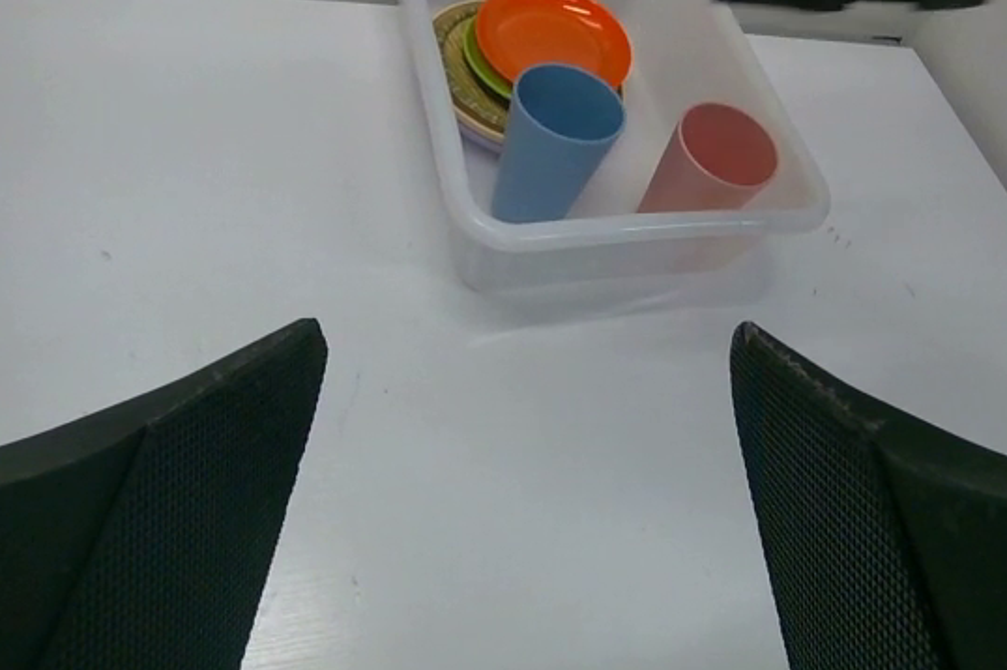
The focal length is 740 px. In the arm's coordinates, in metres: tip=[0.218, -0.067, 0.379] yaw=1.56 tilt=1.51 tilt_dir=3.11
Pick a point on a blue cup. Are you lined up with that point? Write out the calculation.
Blue cup: pixel (566, 116)
Going straight down, the gripper lands at: (358, 619)
Error right in the picture: about 0.091 m
Error up in the picture: about 0.334 m
Picture right, in the arm's axes = (cos(yaw), sin(yaw)) = (cos(1.56), sin(1.56)) = (0.011, 1.000)
Picture up, in the arm's axes = (-sin(yaw), cos(yaw)) = (-1.000, 0.011)
Move = error right * picture right + error up * picture up = 0.091 * (0.011, 1.000) + 0.334 * (-1.000, 0.011) = (-0.333, 0.095) m
Target = tip + move = (0.218, -0.067) + (-0.333, 0.095) = (-0.115, 0.028) m
Distance to move = sqrt((-0.333)^2 + 0.095^2) = 0.346 m
Lined up (within 0.02 m)? 0.346 >= 0.02, so no
